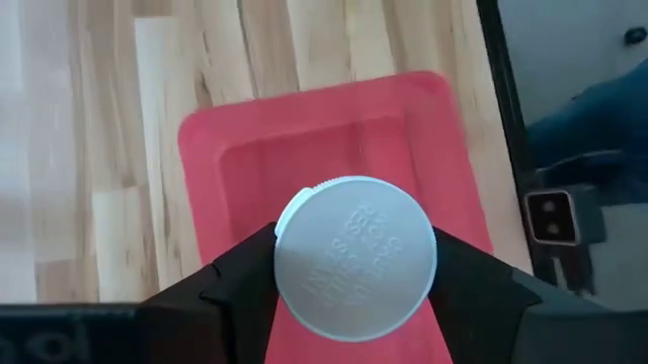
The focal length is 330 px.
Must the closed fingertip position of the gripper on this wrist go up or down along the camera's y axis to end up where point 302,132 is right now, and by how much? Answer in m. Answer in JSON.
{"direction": "up", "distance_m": 0.064}

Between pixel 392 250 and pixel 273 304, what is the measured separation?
0.038 meters

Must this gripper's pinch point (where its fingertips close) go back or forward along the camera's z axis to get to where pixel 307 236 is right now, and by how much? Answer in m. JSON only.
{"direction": "back", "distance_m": 0.022}

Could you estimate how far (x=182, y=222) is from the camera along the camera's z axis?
0.860ft

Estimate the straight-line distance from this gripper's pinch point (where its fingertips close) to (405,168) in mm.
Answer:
191

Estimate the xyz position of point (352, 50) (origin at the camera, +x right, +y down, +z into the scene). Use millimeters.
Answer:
(24, -122, 295)

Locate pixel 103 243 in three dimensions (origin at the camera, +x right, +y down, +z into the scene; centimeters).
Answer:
(-17.4, 4.5, 25.4)

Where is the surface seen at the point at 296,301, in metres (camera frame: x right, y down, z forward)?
(-0.008, 0.031, 0.087)

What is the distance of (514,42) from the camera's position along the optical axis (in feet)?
1.118

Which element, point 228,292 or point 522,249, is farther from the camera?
point 522,249

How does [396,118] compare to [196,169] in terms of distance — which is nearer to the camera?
[196,169]

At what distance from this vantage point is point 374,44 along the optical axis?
0.298m

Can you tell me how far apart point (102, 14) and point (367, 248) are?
315 mm

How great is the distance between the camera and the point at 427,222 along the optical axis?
0.090 m

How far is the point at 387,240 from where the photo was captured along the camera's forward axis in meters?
0.089

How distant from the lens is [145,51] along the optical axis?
0.273 metres

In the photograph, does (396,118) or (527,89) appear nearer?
(396,118)

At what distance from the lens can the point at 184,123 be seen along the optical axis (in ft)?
0.888

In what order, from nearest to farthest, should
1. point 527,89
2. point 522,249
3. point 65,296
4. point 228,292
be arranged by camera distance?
1. point 228,292
2. point 65,296
3. point 522,249
4. point 527,89

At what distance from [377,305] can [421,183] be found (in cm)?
21.3

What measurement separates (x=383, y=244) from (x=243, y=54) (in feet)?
0.817

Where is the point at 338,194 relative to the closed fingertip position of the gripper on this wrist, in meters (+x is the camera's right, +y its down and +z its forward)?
(-0.007, -0.016, -0.022)

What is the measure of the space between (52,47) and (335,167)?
9.94 inches

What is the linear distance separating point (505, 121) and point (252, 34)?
243mm

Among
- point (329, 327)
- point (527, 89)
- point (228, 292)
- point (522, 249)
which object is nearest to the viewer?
point (228, 292)

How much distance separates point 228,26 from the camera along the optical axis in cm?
28.4

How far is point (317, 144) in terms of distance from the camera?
0.281 m
